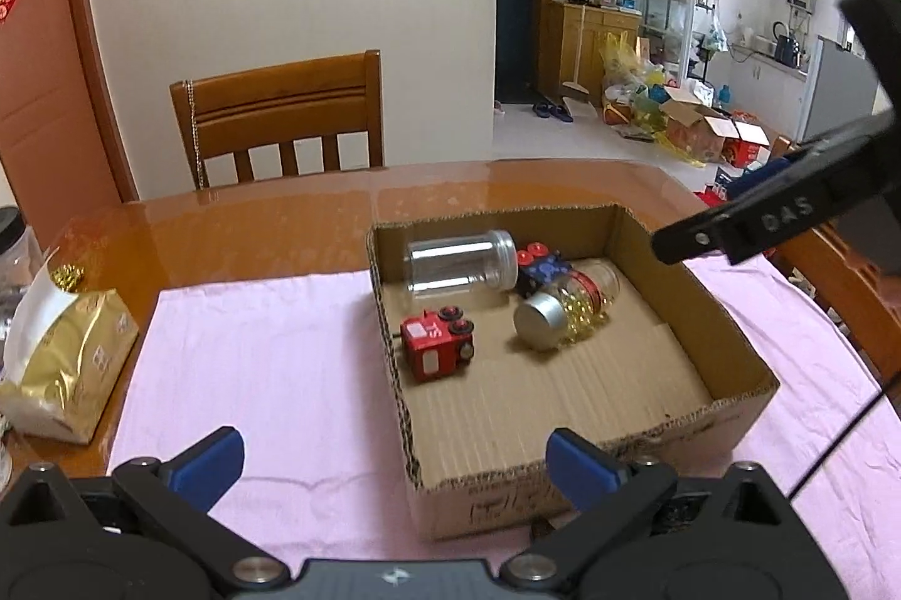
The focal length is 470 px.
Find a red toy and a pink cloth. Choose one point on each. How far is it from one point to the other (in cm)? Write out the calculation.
Red toy: pixel (437, 339), depth ≈ 31.9 cm
Pink cloth: pixel (280, 359), depth ≈ 37.2 cm
Difference across the image ≈ 12.4 cm
Depth difference = 37.2 − 31.9 = 5.3 cm
Straight-line distance = √(difference across the image² + depth difference²) = √(12.4² + 5.3²) = 13.5 cm
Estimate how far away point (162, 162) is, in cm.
197.6
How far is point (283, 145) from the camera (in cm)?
81.9
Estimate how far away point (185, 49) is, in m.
1.632
